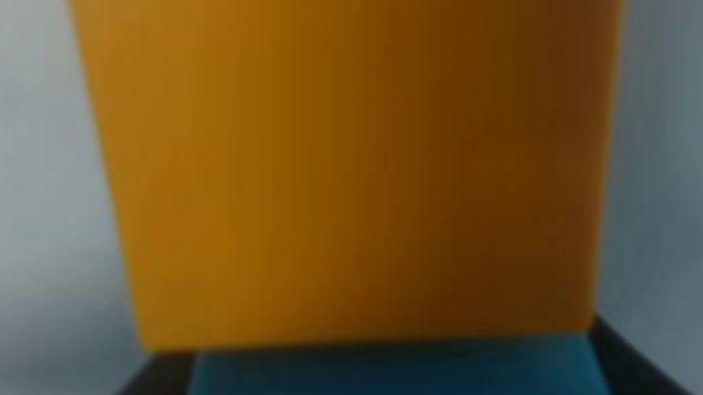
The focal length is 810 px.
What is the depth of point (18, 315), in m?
0.142
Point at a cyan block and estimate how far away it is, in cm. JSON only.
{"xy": [523, 388], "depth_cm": 9.5}
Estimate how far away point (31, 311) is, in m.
0.142
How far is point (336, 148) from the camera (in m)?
0.078
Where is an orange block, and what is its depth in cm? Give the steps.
Pixel: (347, 26)
Edge pixels: (90, 91), (613, 69)
Apparent size = √((613 − 90)² + (91 − 69)²) = 523 px
Physical size ≈ 4.9 cm
Depth = focal length × physical size / apparent size = 810 × 4.9 / 523 = 7.6 cm
